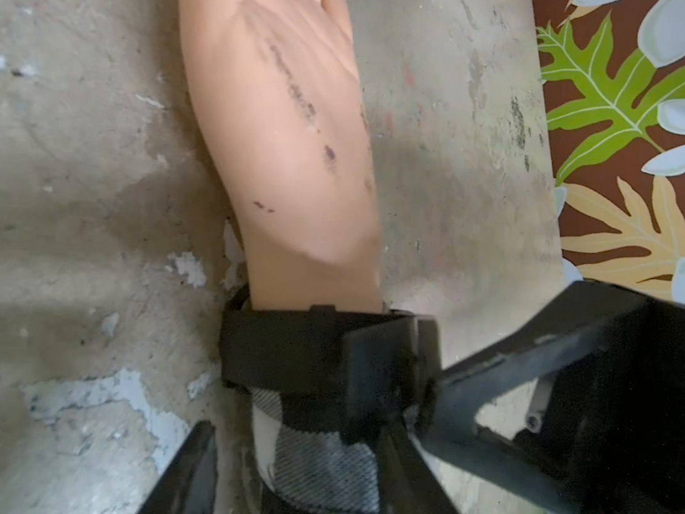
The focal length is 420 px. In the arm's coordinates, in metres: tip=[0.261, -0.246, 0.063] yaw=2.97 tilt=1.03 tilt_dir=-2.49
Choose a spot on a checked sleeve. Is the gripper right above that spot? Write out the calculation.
Checked sleeve: at (321, 476)
Spot straight below the gripper: (173, 410)
Error right in the picture ≈ 0.018 m
Error up in the picture ≈ -0.013 m
Picture right, in the arm's axes = (cos(yaw), sin(yaw)) = (cos(2.97), sin(2.97)) = (-0.985, 0.171)
Picture up, in the arm's axes = (-sin(yaw), cos(yaw)) = (-0.171, -0.985)
Move = error right × picture right + error up × picture up = 0.018 × (-0.985, 0.171) + (-0.013) × (-0.171, -0.985) = (-0.016, 0.016) m
New position = tip + move = (0.261, -0.246) + (-0.016, 0.016) = (0.245, -0.230) m
Length of the move = √((-0.016)² + 0.016²) = 0.023 m
Lined up (within 0.02 m)? 0.023 ≥ 0.02, so no
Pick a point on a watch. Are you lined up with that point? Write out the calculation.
Watch: at (285, 354)
Spot straight below the gripper: (173, 410)
Error right in the picture ≈ 0.010 m
Error up in the picture ≈ 0.017 m
Picture right, in the arm's axes = (cos(yaw), sin(yaw)) = (cos(2.97), sin(2.97)) = (-0.985, 0.171)
Picture up, in the arm's axes = (-sin(yaw), cos(yaw)) = (-0.171, -0.985)
Move = error right × picture right + error up × picture up = 0.010 × (-0.985, 0.171) + 0.017 × (-0.171, -0.985) = (-0.013, -0.015) m
New position = tip + move = (0.261, -0.246) + (-0.013, -0.015) = (0.248, -0.261) m
Length of the move = √((-0.013)² + (-0.015)²) = 0.01985 m
Lined up (within 0.02 m)? 0.01985 < 0.02, so yes
